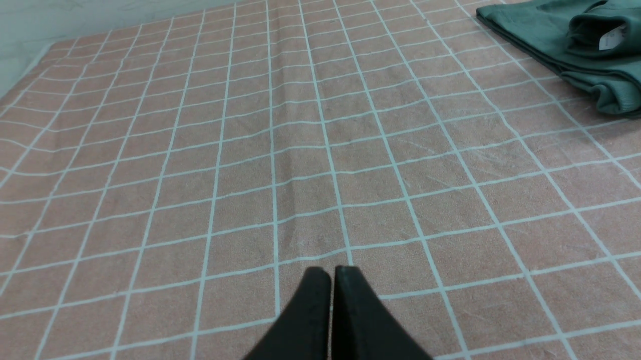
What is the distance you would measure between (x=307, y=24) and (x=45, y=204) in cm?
37.4

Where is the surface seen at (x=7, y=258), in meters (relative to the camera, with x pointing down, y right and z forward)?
(0.054, -0.233, 0.336)

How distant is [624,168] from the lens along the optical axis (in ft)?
1.005

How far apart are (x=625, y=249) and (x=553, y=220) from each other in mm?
41

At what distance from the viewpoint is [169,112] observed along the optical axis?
1.546ft

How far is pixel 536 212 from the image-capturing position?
290 millimetres

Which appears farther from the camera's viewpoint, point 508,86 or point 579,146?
point 508,86

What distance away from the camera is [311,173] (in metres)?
0.355

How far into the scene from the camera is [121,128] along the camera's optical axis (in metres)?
0.460

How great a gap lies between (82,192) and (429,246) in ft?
0.953

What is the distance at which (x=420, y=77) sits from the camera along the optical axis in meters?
0.440

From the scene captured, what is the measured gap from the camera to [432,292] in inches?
10.13

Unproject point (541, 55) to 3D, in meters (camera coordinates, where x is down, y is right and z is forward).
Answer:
(-0.122, 0.204, 0.425)

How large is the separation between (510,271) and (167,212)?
9.66 inches

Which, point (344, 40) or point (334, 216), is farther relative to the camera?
point (344, 40)

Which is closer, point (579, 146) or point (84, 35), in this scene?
point (579, 146)

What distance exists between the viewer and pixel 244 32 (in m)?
0.606

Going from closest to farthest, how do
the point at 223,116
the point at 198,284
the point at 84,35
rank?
the point at 198,284 → the point at 223,116 → the point at 84,35

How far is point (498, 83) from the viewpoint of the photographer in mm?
411

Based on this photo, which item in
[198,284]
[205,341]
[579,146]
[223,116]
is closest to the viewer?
[205,341]

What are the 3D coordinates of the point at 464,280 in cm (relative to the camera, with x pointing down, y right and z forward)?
(5.4, 8.1, 26.0)

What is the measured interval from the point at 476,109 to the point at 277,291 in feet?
0.757
